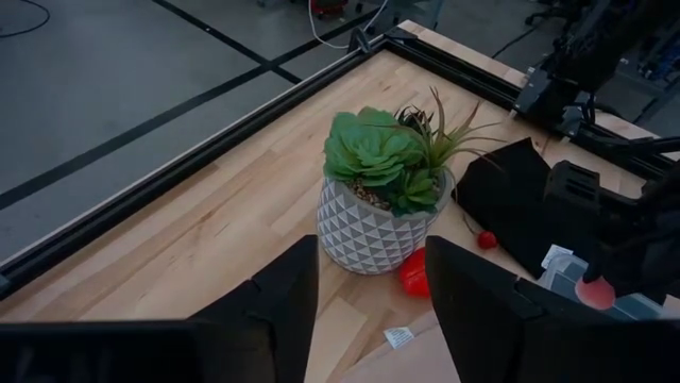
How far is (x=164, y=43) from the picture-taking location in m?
2.151

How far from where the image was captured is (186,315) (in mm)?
353

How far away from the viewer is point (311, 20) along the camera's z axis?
104.39 inches

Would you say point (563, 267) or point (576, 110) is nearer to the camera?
point (563, 267)

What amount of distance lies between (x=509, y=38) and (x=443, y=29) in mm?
641

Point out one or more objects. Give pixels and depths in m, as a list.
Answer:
- potted plant (383,202): 0.335 m

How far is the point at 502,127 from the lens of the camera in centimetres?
66.2

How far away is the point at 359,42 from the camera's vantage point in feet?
2.357

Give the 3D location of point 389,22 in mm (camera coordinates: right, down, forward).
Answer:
(374, -1369, 2734)

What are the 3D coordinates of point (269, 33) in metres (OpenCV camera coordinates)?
(-0.519, -1.141, 2.430)

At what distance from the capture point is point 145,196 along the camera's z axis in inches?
16.76

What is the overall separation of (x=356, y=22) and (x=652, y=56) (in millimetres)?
2356

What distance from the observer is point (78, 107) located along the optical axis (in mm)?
1691

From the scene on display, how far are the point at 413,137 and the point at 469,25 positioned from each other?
3.353 metres

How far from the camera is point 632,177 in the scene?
0.634m

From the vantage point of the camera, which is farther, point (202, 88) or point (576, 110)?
point (202, 88)

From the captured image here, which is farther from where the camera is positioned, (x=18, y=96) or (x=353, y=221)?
(x=18, y=96)

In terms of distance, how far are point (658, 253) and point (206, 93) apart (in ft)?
6.695
